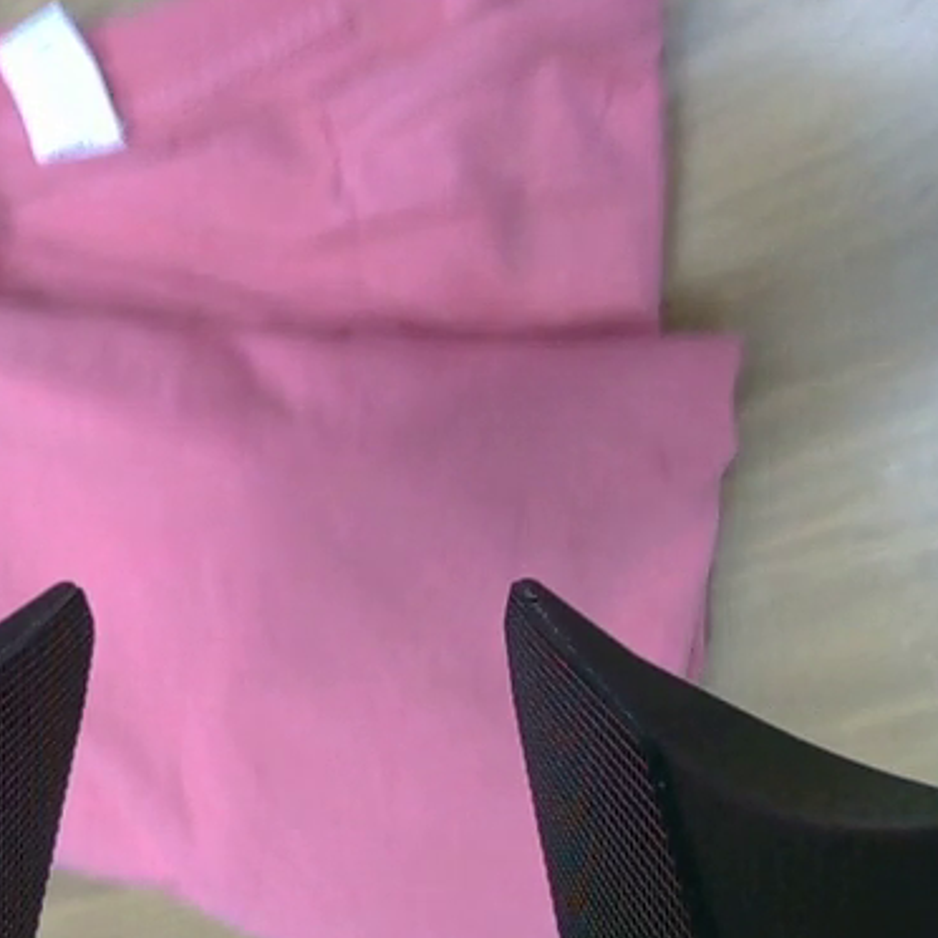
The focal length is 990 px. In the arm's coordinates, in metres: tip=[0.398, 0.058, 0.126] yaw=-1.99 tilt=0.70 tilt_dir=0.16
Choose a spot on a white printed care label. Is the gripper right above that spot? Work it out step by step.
White printed care label: at (54, 76)
Where the gripper would land: (457, 459)
Offset right in the picture ≈ -0.116 m
Offset up in the picture ≈ 0.086 m
Picture right, in the arm's axes = (cos(yaw), sin(yaw)) = (cos(-1.99), sin(-1.99)) = (-0.407, -0.913)
Picture up, in the arm's axes = (-sin(yaw), cos(yaw)) = (0.913, -0.407)
Move = offset right × picture right + offset up × picture up = -0.116 × (-0.407, -0.913) + 0.086 × (0.913, -0.407) = (0.126, 0.071) m
Target = tip + move = (0.398, 0.058) + (0.126, 0.071) = (0.524, 0.129) m
Length of the move = √(0.126² + 0.071²) = 0.145 m
Lined up (within 0.02 m)? 0.145 ≥ 0.02, so no
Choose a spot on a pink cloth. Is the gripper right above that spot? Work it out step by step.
Pink cloth: at (170, 376)
Where the gripper would land: (457, 459)
Offset right in the picture ≈ -0.068 m
Offset up in the picture ≈ 0.016 m
Picture right, in the arm's axes = (cos(yaw), sin(yaw)) = (cos(-1.99), sin(-1.99)) = (-0.407, -0.913)
Picture up, in the arm's axes = (-sin(yaw), cos(yaw)) = (0.913, -0.407)
Move = offset right × picture right + offset up × picture up = -0.068 × (-0.407, -0.913) + 0.016 × (0.913, -0.407) = (0.042, 0.056) m
Target = tip + move = (0.398, 0.058) + (0.042, 0.056) = (0.440, 0.114) m
Length of the move = √(0.042² + 0.056²) = 0.070 m
Lined up (within 0.02 m)? 0.070 ≥ 0.02, so no
